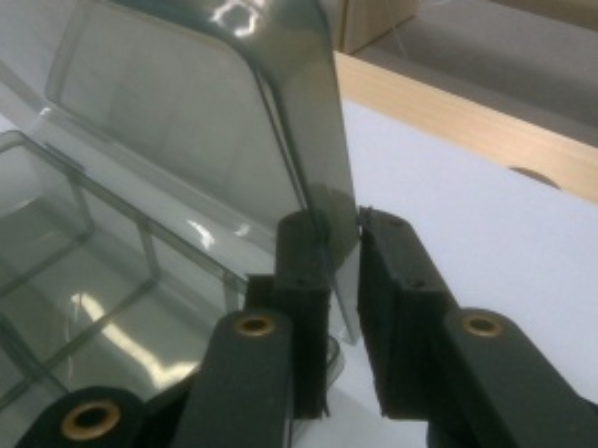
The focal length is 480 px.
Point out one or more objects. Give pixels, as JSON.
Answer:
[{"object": "lid", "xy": [159, 93]}]

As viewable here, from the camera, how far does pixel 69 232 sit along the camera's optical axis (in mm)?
238

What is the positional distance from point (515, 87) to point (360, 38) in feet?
1.96

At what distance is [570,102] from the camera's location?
1.69 metres

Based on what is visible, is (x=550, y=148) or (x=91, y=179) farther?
(x=550, y=148)

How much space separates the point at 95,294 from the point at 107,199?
4.3 cm

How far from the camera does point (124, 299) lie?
0.21 metres

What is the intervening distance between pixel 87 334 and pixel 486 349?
180mm

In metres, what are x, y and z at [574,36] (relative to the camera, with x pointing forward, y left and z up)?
(2.071, -1.201, 0.818)

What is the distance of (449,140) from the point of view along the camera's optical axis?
348 mm

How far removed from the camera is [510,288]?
0.23 meters

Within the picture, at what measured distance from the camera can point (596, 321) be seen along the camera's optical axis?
21.6 centimetres

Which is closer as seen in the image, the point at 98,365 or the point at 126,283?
the point at 98,365

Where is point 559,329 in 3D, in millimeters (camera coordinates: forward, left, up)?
(213, -115, -47)

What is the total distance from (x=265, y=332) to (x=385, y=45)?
6.660 ft

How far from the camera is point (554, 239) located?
9.88 inches

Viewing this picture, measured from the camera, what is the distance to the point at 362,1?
66.01 inches

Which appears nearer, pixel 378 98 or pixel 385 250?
pixel 385 250
